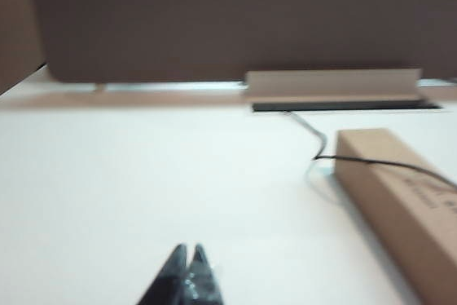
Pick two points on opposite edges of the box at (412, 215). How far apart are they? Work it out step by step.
Physical size ≈ 8.6 cm
Opposite edges: (379, 238), (453, 187)
Apparent size = √((453 − 379)² + (238 − 187)²) = 90 px
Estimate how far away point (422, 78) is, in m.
0.839
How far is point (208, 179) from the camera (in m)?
0.485
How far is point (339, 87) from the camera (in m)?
0.800
